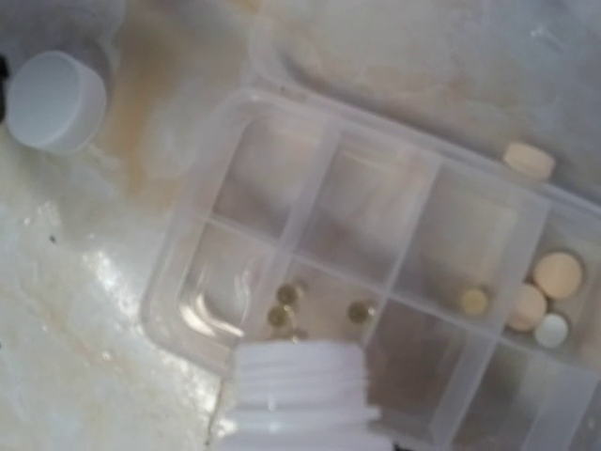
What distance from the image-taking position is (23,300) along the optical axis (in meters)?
0.13

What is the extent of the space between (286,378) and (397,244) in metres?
0.05

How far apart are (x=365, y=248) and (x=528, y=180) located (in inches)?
1.77

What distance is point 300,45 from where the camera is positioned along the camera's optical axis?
0.12 metres

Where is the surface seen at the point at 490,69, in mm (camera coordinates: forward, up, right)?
(117, 41, 51)

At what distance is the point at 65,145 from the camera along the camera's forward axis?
0.13 m

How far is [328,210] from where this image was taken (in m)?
0.12

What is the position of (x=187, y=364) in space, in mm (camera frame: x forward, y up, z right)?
(125, -37, -29)

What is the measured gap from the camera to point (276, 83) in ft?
0.41

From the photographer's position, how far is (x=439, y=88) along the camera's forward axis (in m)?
0.12

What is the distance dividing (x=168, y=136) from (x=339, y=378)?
84 millimetres

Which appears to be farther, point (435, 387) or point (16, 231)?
point (16, 231)

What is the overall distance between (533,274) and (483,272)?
13 millimetres

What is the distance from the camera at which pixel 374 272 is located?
0.390ft

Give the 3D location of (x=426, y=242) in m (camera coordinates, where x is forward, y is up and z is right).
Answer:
(0.117, -0.004, 0.033)

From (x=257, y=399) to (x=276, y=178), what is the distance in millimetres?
63

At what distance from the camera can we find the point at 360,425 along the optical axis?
0.07 metres

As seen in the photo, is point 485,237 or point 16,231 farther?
point 16,231

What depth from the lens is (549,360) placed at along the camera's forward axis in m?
0.11

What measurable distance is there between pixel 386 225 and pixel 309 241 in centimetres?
2.0
